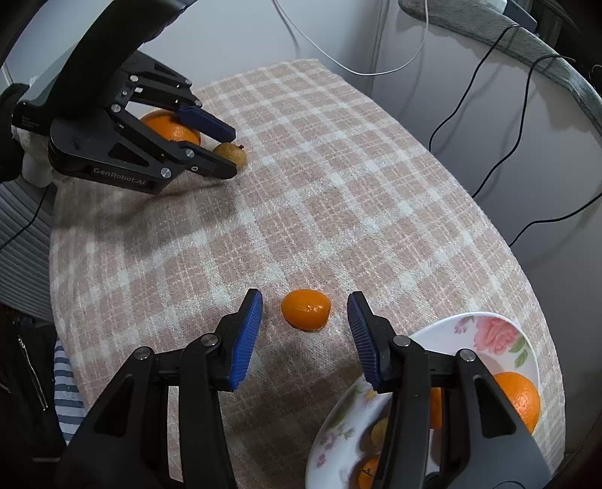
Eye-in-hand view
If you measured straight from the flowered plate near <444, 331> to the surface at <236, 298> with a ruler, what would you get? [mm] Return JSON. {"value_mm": 129}
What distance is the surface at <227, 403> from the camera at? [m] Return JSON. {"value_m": 0.111}
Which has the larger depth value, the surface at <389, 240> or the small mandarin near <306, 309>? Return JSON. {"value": "surface at <389, 240>"}
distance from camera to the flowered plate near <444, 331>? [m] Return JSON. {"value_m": 0.104}
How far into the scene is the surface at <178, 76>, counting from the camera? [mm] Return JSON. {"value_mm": 141}
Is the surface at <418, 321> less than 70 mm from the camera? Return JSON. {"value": false}
